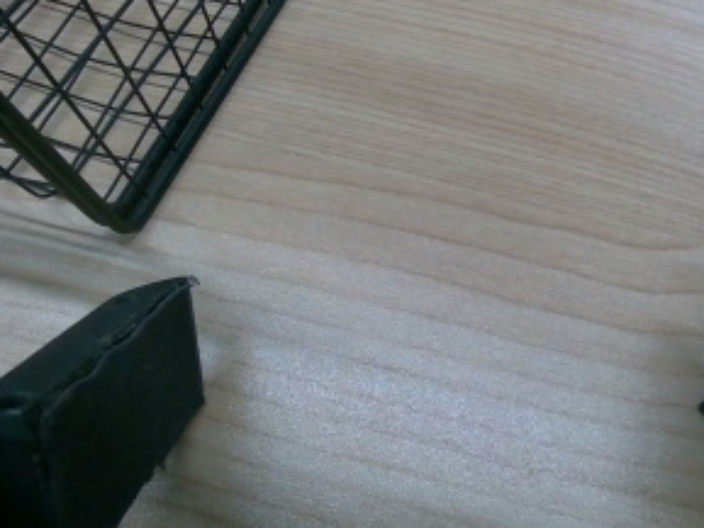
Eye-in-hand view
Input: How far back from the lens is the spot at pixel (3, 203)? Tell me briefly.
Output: About 12.6 cm.
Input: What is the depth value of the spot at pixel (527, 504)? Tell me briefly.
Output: Maybe 8.7 cm.
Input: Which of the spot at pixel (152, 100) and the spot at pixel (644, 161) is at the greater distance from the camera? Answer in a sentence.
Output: My answer is the spot at pixel (152, 100).
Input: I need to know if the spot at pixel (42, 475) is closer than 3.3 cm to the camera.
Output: No.
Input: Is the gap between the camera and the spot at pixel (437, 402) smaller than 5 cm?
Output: No.
